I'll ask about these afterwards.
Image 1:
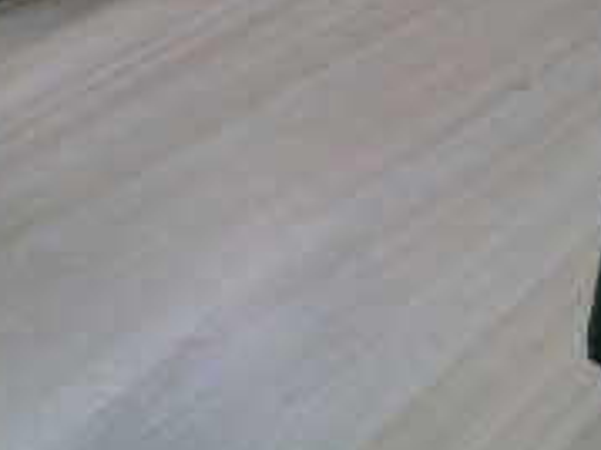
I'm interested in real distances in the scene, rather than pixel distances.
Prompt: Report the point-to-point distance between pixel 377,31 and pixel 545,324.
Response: 10.1 cm

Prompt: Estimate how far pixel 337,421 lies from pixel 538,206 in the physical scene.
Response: 8.2 cm

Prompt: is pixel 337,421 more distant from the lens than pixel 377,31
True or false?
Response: False

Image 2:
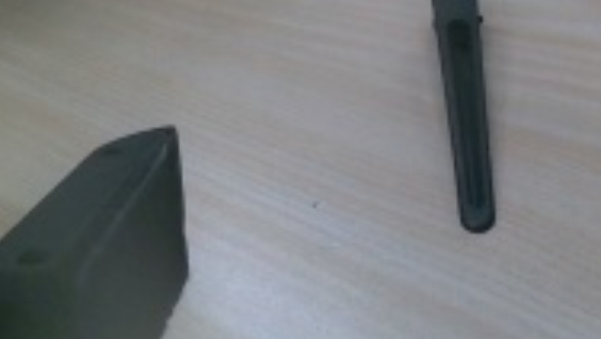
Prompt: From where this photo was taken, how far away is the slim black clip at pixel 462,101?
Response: 17.9 cm

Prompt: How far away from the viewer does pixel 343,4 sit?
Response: 22.5 cm

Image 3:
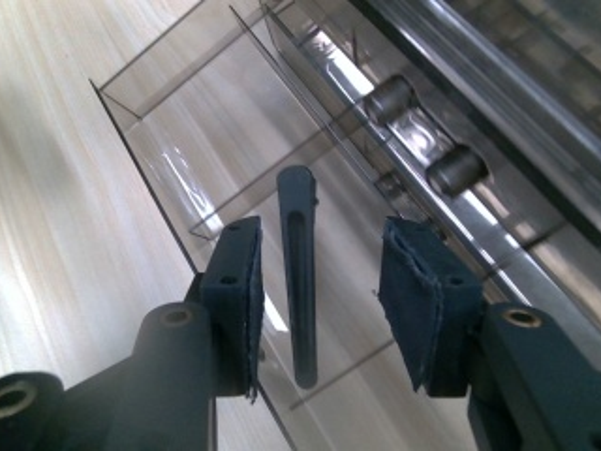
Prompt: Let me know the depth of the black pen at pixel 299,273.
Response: 13.3 cm

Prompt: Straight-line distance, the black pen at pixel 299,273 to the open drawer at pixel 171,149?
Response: 12.3 cm

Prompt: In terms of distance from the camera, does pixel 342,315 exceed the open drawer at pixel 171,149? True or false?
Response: False

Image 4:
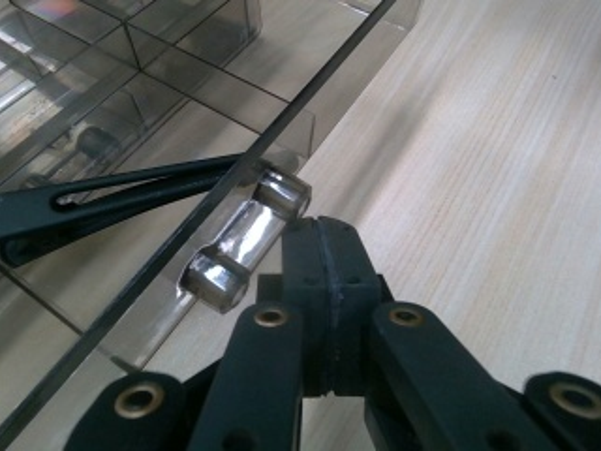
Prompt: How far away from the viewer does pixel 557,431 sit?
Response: 5.3 cm

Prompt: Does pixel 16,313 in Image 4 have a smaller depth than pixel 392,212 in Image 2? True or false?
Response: True

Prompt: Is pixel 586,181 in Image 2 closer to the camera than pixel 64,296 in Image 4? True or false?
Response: False

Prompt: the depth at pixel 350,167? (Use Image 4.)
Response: 15.9 cm

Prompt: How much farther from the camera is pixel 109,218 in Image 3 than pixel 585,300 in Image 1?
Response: 3.1 cm

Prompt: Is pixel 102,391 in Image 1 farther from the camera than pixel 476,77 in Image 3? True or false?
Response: True

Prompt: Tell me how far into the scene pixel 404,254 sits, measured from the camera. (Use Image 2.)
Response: 16.4 cm

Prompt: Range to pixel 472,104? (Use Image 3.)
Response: 8.6 cm

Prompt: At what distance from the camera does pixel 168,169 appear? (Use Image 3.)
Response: 21.5 cm

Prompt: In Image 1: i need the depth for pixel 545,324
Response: 17.8 cm

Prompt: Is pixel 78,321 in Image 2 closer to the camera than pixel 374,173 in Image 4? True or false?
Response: True

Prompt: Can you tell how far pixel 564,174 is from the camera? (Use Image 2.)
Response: 16.5 cm

